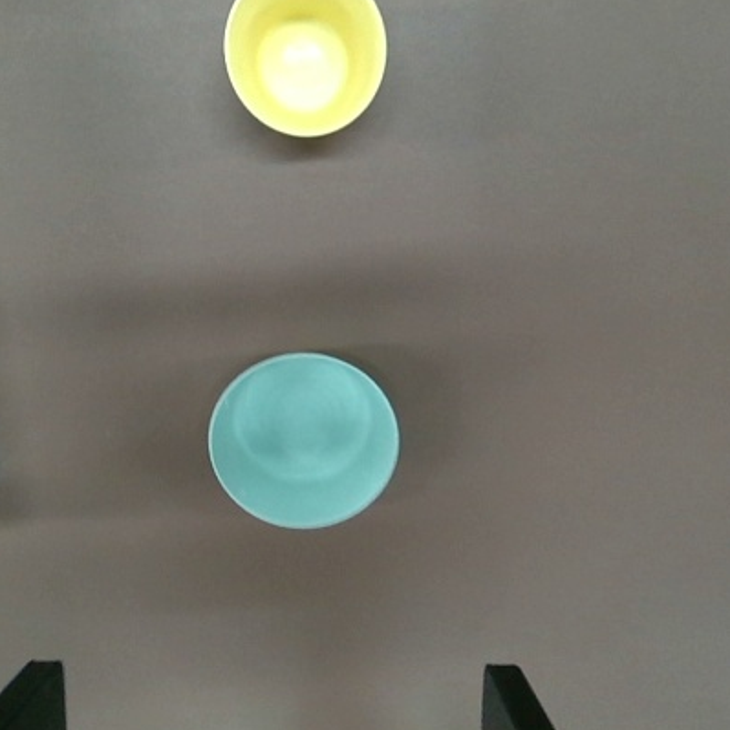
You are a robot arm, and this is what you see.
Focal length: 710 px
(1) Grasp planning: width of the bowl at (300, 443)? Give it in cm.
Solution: It's about 13 cm across.
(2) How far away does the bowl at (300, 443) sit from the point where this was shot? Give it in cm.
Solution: It's about 50 cm away.
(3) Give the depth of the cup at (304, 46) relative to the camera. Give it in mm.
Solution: Its depth is about 407 mm.
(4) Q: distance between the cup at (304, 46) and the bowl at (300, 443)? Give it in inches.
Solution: Looks like 10 in.
